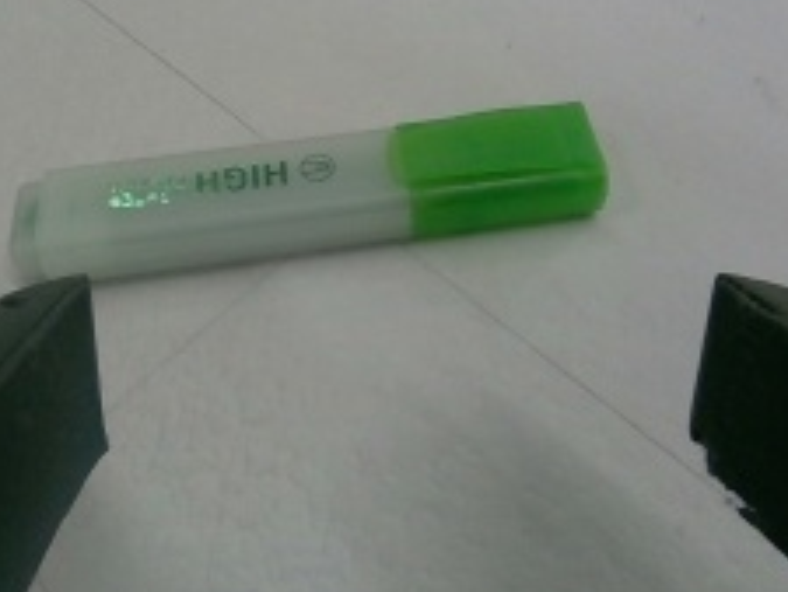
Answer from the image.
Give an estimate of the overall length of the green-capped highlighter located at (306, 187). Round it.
Best guess, 12 centimeters.
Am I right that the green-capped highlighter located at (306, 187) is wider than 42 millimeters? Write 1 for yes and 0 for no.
0
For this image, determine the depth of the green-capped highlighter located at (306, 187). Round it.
I'd estimate 15 centimeters.
